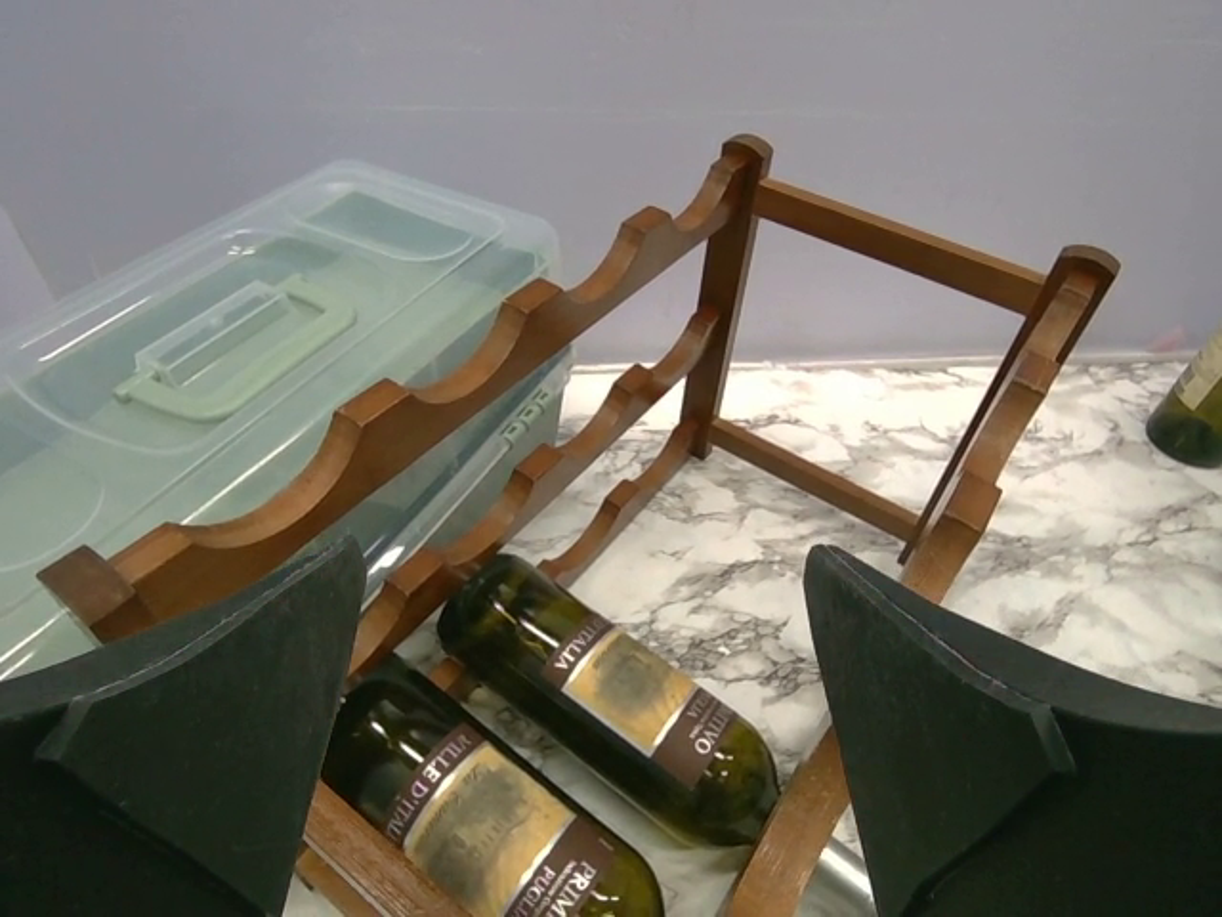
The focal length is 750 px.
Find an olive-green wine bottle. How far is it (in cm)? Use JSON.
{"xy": [617, 705], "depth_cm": 40.0}
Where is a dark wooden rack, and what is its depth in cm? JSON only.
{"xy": [180, 568], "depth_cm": 23.6}
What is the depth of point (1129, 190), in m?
0.672
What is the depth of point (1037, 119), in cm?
61.4
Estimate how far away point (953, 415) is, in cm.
71.0
